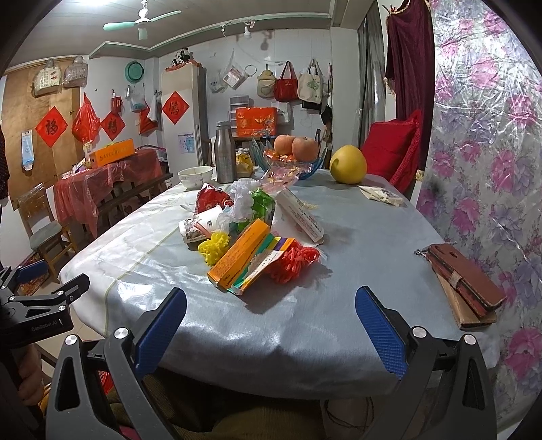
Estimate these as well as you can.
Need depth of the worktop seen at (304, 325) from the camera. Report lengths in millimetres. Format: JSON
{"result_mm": 191}
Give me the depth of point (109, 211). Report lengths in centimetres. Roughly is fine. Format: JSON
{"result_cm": 115}
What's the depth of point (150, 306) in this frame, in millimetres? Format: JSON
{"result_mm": 203}
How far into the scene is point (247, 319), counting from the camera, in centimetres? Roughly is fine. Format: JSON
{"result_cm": 20}
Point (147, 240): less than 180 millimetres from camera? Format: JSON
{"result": false}
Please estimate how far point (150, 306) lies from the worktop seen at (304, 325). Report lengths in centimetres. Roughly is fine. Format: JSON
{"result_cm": 18}
